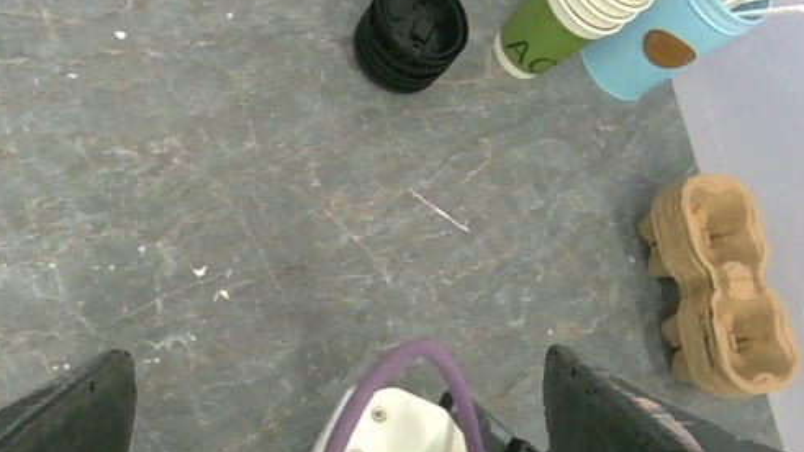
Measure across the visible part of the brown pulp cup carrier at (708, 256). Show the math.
True size: about 20.8 cm
Edge pixels: (689, 179), (743, 394)
Apparent size = sqrt((743 - 689)^2 + (394 - 179)^2) = 222 px
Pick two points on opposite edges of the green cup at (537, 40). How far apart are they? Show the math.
True size: about 6.6 cm
Edge pixels: (516, 9), (554, 64)
Apparent size = sqrt((554 - 516)^2 + (64 - 9)^2) = 67 px
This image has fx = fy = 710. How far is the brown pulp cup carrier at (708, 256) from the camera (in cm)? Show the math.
Depth = focal length * true size / apparent size = 710 * 20.8 / 222 = 66.5 cm
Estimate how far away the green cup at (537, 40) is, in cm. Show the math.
Depth = focal length * true size / apparent size = 710 * 6.6 / 67 = 69.9 cm
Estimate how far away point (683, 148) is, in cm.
82.1
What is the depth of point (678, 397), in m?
0.714
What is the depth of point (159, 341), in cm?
51.6
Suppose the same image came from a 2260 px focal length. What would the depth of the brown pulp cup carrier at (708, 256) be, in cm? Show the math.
Depth = focal length * true size / apparent size = 2260 * 20.8 / 222 = 211.7 cm
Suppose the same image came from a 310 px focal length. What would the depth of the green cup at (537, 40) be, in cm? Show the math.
Depth = focal length * true size / apparent size = 310 * 6.6 / 67 = 30.5 cm
